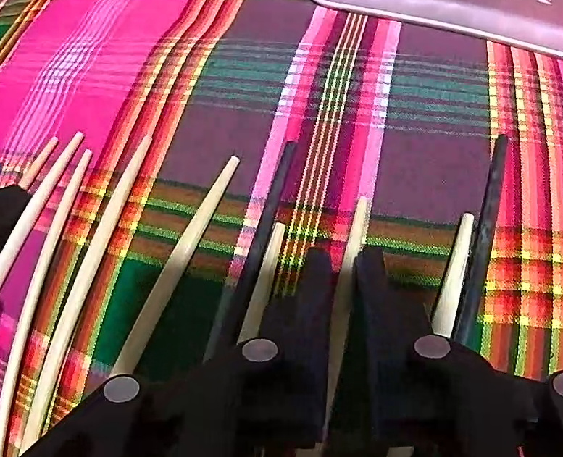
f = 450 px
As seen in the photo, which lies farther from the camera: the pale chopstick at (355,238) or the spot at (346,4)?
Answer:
The spot at (346,4), it's more distant.
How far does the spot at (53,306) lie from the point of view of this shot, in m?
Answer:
It's roughly 0.143m from the lens.
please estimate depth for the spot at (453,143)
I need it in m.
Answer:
That's 0.140m.
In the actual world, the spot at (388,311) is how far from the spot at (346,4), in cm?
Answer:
Roughly 14.2cm in a straight line.
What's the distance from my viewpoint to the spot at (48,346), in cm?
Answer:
Estimated at 13.7cm.
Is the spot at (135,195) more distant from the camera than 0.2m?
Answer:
No.
